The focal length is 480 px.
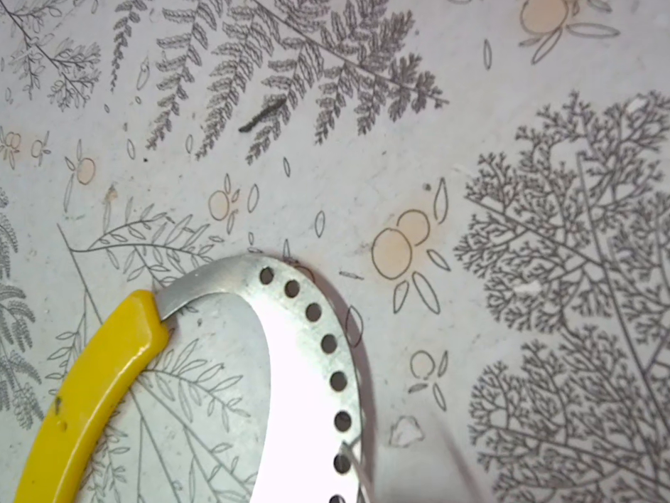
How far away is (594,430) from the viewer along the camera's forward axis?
0.09m

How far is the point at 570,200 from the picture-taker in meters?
0.10

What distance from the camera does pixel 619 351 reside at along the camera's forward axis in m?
0.09

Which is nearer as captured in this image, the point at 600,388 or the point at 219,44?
the point at 600,388

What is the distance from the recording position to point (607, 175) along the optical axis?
0.09 meters

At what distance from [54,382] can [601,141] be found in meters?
0.16

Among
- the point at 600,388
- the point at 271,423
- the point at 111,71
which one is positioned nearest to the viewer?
the point at 600,388

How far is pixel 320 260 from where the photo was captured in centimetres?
11.8

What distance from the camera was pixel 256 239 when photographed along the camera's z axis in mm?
127

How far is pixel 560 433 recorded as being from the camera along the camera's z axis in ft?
0.29

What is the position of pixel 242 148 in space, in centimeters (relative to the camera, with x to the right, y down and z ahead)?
(-2.5, -2.6, 13.5)

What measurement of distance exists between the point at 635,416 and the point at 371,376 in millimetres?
52

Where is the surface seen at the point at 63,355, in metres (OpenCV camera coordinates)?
(-0.081, 0.030, 0.149)

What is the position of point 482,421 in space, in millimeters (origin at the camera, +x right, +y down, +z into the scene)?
(30, 32, 94)

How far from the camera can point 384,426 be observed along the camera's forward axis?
102mm

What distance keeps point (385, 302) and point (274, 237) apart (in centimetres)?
3.5

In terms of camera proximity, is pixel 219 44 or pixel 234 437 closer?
pixel 234 437

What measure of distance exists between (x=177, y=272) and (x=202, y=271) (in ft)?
0.04

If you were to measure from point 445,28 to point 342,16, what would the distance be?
0.03 m

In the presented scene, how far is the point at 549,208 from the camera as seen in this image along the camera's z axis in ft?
0.32

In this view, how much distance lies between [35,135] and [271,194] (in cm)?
10.2

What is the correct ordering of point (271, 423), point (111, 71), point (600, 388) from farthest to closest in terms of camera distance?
point (111, 71) > point (271, 423) > point (600, 388)

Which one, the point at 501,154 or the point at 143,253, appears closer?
the point at 501,154
